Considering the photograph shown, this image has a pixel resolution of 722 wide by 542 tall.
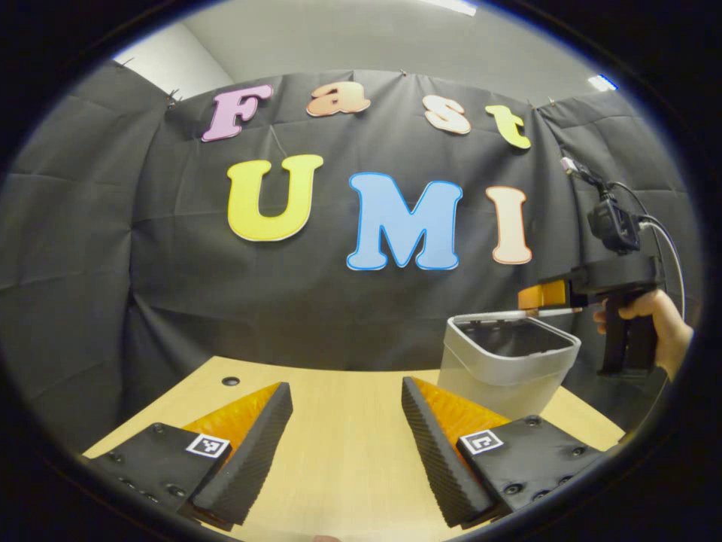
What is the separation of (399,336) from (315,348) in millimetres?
271

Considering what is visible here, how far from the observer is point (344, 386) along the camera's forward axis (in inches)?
24.81

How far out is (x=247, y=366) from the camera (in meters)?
0.685

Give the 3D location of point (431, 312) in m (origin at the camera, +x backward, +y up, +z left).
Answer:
(-0.715, -0.145, -0.220)

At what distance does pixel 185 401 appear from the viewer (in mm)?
417

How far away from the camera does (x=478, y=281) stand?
0.704m

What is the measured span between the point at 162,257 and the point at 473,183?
1.101 metres

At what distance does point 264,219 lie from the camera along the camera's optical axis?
0.653m

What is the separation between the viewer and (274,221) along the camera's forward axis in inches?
25.83

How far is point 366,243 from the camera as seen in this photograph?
676mm

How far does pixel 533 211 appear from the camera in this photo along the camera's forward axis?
67.4 centimetres

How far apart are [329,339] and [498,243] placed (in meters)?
0.648

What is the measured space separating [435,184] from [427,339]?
551mm

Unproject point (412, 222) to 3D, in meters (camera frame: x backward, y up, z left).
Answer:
(-0.672, 0.159, -0.150)

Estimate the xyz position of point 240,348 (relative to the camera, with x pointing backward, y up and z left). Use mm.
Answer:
(-712, -301, 411)

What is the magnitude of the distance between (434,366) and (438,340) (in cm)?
11.9

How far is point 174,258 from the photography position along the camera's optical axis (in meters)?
0.652

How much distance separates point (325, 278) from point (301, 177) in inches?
13.74
